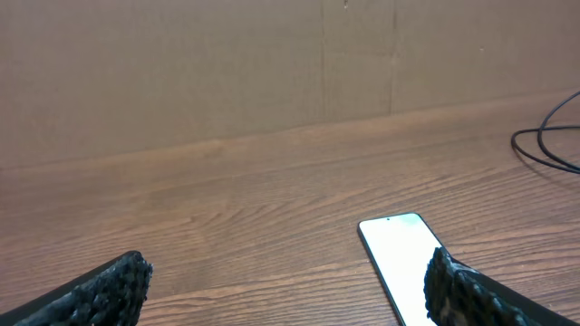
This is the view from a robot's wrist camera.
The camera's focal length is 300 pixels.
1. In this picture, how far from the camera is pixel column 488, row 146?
489 millimeters
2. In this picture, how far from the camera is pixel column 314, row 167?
485 millimeters
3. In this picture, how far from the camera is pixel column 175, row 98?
578 millimeters
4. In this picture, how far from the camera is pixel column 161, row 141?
613 millimeters
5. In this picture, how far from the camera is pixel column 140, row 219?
408 millimeters
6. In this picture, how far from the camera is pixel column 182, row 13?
514 millimeters
